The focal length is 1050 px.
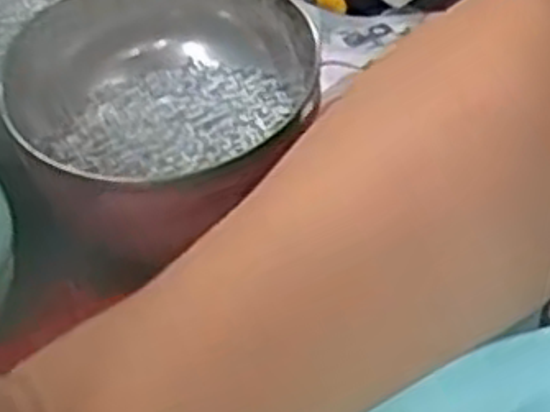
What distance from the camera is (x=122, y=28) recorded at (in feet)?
1.42

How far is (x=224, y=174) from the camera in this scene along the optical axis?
37.9 cm

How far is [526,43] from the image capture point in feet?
0.87

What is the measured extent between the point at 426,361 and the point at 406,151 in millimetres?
55

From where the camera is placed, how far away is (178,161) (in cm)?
41.9

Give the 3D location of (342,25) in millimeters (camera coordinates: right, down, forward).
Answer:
(36, -97, 563)

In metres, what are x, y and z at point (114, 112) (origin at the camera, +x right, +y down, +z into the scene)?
(-0.065, -0.038, 0.438)

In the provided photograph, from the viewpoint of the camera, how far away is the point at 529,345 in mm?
297

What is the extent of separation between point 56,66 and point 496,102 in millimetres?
226

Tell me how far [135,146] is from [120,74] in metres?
0.04

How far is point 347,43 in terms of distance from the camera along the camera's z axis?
555mm

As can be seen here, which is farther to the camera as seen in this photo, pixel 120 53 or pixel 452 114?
pixel 120 53

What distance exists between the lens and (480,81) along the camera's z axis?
26.3 cm

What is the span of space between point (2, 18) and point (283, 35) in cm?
14.1

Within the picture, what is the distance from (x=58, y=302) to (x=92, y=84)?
0.305 ft

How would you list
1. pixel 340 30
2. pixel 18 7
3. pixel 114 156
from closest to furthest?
pixel 114 156, pixel 18 7, pixel 340 30

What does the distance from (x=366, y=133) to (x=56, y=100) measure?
20.9 centimetres

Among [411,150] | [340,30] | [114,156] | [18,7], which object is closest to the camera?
[411,150]

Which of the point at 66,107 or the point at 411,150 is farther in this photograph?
the point at 66,107

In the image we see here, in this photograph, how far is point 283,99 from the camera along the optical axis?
444mm

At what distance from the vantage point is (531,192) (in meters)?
0.27

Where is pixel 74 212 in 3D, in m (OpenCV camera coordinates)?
(-0.074, 0.002, 0.402)

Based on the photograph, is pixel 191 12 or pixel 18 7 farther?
pixel 18 7
